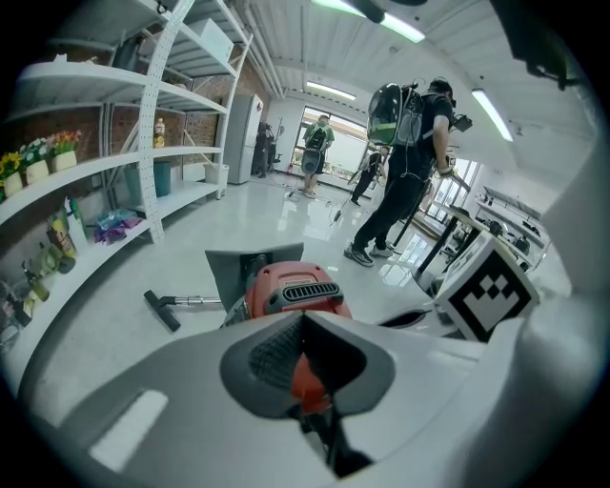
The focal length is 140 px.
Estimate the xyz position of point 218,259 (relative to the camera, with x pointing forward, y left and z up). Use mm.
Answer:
(326, 214, -30)

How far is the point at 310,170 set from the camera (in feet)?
7.395

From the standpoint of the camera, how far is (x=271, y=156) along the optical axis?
3.408 meters

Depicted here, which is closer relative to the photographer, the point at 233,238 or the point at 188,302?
the point at 188,302

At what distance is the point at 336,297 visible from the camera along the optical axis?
0.788 ft

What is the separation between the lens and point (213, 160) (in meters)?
1.928

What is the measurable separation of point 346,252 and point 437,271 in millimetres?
1460

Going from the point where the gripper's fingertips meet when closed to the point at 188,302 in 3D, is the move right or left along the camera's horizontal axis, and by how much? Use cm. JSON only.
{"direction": "left", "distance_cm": 50.7}

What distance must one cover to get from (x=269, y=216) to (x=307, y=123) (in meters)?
4.240

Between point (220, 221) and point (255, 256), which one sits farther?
point (220, 221)

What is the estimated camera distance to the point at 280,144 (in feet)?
13.119

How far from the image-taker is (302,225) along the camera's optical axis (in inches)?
59.95

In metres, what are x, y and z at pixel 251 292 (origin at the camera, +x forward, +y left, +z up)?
(0.243, 0.096, -0.080)

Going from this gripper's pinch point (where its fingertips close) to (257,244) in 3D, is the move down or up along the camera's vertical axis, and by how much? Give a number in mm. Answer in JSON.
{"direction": "up", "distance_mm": 75}

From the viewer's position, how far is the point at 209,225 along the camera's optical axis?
105.6cm

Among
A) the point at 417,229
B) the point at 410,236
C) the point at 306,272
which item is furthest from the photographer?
the point at 417,229

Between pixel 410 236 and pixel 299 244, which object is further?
pixel 410 236

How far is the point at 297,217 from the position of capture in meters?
1.666

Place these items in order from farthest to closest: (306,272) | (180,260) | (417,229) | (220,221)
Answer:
(417,229) → (220,221) → (180,260) → (306,272)

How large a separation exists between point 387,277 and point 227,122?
211.8 cm

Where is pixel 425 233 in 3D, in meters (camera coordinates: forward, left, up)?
(3.393, -3.405, 0.410)

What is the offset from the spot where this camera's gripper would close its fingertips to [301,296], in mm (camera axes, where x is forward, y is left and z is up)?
(102, 13, -22)

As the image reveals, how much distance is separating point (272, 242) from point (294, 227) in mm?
400

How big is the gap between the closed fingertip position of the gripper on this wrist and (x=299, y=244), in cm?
29.4

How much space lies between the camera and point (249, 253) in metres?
0.327

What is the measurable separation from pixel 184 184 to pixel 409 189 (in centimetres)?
209.7

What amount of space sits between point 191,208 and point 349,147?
4787 mm
